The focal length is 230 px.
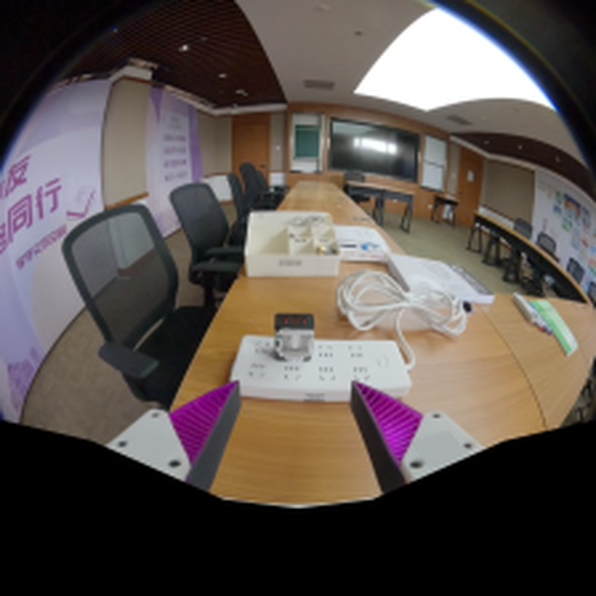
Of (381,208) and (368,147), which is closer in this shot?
(381,208)

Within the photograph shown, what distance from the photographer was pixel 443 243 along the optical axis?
350.8 cm

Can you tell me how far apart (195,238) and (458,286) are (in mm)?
1199

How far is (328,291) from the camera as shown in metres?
0.481

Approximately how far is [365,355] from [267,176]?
5.740 metres

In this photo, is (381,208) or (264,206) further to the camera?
(381,208)

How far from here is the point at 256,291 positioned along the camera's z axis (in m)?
0.471

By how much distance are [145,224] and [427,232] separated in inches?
184.06

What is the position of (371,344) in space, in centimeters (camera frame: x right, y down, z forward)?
(10.1, 6.6, 30.7)

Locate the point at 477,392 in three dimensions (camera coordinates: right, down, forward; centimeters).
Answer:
(27.1, 14.4, 24.7)

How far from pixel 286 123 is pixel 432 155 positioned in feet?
12.428

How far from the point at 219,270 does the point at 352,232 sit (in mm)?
513

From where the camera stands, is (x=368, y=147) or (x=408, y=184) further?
(x=408, y=184)

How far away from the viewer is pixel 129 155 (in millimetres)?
1619

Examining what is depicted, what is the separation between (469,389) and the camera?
25.5 centimetres

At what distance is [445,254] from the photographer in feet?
9.904

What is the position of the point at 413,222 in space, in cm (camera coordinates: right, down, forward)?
(267.0, -173.5, 472.8)

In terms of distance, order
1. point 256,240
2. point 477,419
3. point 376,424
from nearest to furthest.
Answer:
point 376,424 → point 477,419 → point 256,240

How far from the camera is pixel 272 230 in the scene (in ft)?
1.913

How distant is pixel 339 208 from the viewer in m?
1.261

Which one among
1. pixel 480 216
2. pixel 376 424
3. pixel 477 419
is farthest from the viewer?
pixel 480 216

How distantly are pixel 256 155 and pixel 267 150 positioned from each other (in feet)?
0.950

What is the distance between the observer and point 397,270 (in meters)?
0.532
